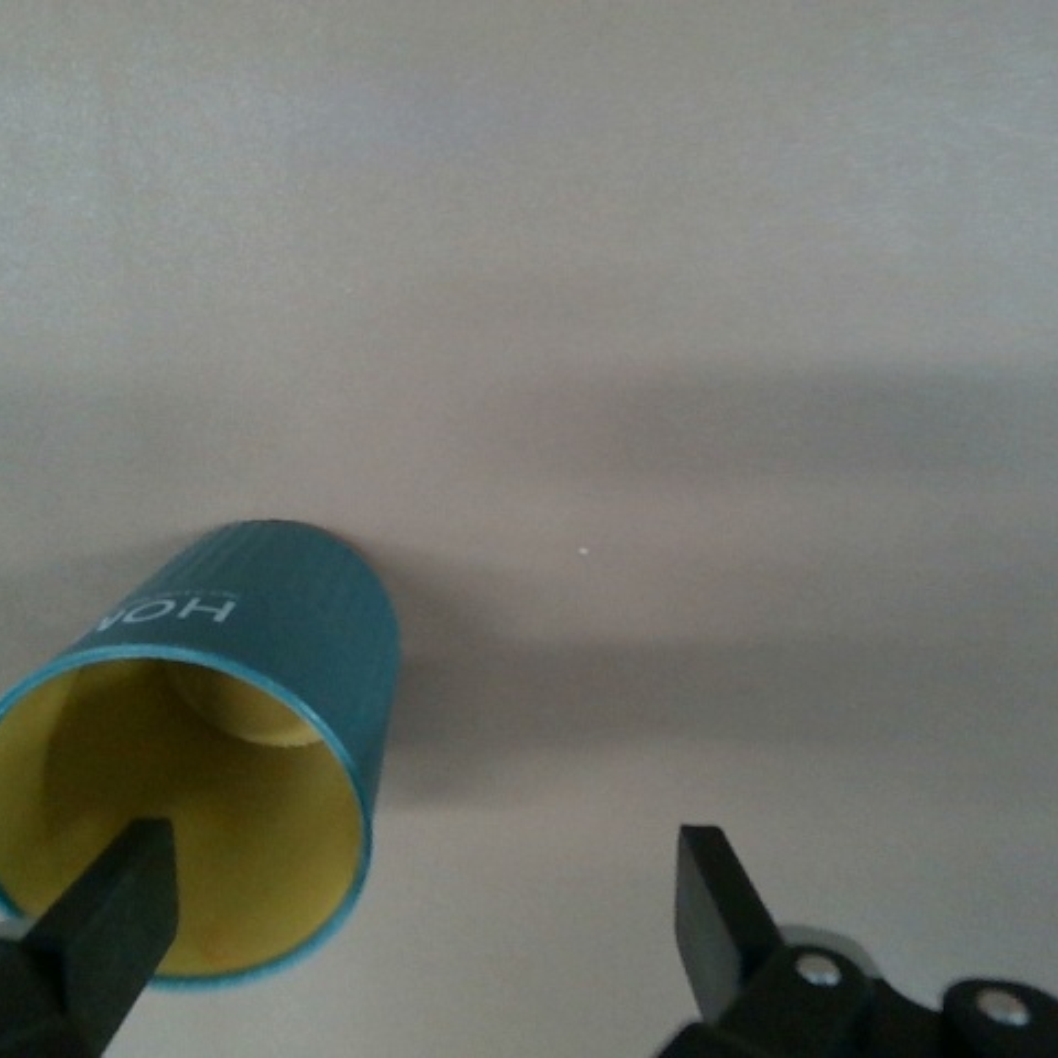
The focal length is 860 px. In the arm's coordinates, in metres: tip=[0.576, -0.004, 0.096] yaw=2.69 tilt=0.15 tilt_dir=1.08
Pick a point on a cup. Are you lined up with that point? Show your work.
Cup: at (223, 704)
Spot straight below the gripper: (453, 637)
Gap right in the image ≈ -0.074 m
Gap up in the image ≈ -0.022 m
Image right, in the arm's axes = (cos(yaw), sin(yaw)) = (cos(2.69), sin(2.69)) = (-0.900, 0.436)
Image up, in the arm's axes = (-sin(yaw), cos(yaw)) = (-0.436, -0.900)
Move = gap right · image right + gap up · image up = -0.074 · (-0.900, 0.436) + (-0.022) · (-0.436, -0.900) = (0.076, -0.012) m
Target = tip + move = (0.576, -0.004) + (0.076, -0.012) = (0.652, -0.016) m
Length of the move = √(0.076² + (-0.012)²) = 0.077 m
Lined up (within 0.02 m)? 0.077 ≥ 0.02, so no
